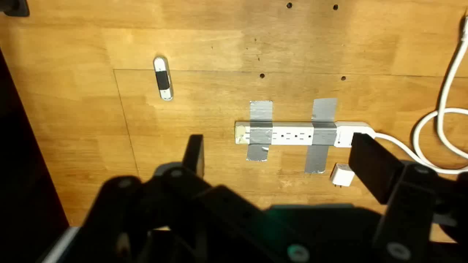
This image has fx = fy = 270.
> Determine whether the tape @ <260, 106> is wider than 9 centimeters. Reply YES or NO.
NO.
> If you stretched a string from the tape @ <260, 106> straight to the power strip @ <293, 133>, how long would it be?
9.0 centimeters.
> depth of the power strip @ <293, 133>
56.7 centimeters.
